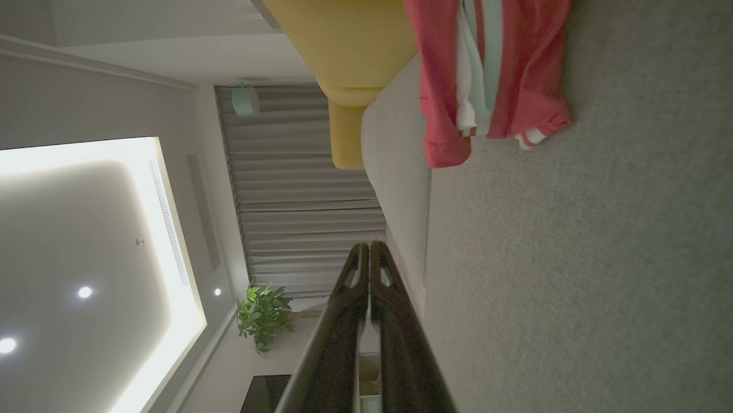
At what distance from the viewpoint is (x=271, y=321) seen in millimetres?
3458

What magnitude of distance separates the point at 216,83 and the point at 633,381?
3953 millimetres

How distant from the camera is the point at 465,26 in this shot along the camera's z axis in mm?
135

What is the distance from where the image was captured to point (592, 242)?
0.129 meters

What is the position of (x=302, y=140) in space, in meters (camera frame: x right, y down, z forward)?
(-0.830, -1.130, 3.594)

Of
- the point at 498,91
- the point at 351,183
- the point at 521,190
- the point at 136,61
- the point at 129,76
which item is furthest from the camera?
the point at 351,183

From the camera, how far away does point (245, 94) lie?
2851mm

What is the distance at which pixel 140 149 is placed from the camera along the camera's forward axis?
7.808 ft

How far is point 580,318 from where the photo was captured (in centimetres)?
13.7

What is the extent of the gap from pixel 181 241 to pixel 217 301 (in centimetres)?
119.0

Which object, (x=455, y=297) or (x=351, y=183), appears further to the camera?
(x=351, y=183)

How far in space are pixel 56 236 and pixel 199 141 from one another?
2.174 m

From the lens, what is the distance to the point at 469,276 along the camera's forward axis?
9.97 inches

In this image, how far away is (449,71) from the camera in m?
0.147

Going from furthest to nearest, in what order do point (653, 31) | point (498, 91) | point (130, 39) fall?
point (130, 39) > point (498, 91) > point (653, 31)

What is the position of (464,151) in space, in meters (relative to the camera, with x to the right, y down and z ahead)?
(0.059, -0.048, 0.173)

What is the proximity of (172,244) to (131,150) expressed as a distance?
928mm

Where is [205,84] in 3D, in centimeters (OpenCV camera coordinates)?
(-183.6, -164.9, 314.7)

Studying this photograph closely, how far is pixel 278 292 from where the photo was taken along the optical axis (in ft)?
11.295

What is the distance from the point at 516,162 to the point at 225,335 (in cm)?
410.7

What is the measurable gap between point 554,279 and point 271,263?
4259 mm

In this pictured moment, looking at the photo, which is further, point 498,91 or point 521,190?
point 521,190

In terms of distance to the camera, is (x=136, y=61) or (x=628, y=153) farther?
(x=136, y=61)
